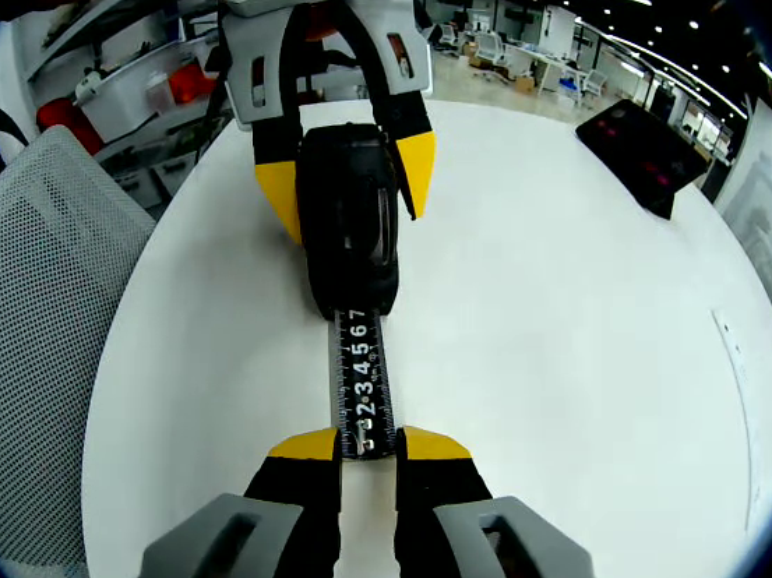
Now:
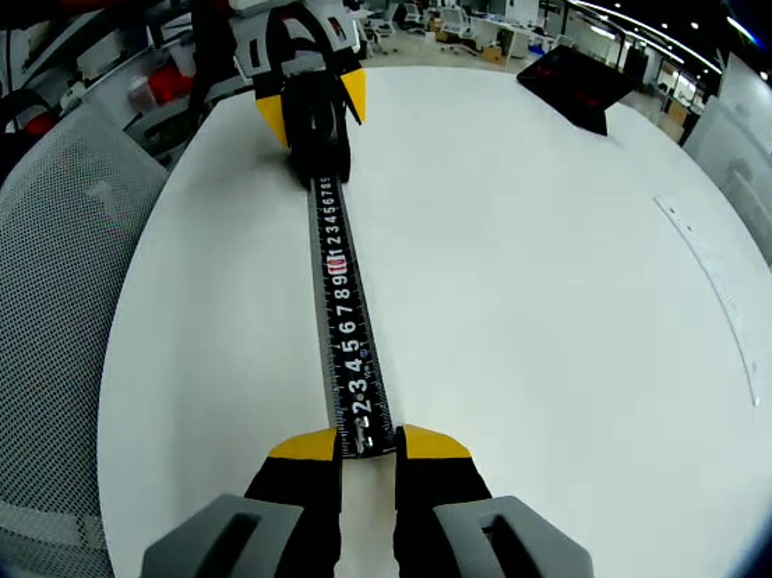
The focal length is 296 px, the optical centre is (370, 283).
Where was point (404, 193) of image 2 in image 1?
[465, 342]
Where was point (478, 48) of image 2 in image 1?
[510, 77]
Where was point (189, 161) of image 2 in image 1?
[180, 209]
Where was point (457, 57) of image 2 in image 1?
[489, 85]
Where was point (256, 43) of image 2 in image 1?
[262, 65]
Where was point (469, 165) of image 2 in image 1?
[547, 290]
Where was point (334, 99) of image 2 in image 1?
[382, 184]
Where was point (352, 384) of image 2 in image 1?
moved
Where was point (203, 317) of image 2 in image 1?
[189, 492]
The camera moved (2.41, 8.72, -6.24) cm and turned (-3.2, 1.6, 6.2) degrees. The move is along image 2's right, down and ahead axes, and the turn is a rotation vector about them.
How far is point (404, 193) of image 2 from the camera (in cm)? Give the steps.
Match in image 1: (465, 342)
Lens distortion: small
With the camera's turn undone = (465, 342) rotated by (3.2, -1.6, -6.2) degrees = (460, 315)
Parallax in y = 315 - 193 = 122 px
Pixels from centre = 315 - 283 = 32 px
Depth = (focal length * move down - pixels from centre * move ahead) / parallax = (296 * 8.72 - 32 * (-6.24)) / 122 = (2581.12 - (-199.68)) / 122 = 2780.8 / 122 = 22.8 cm
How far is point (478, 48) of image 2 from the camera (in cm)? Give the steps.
Match in image 1: (510, 77)
Lens distortion: too large to triangulate
Depth ~ 293.2 cm
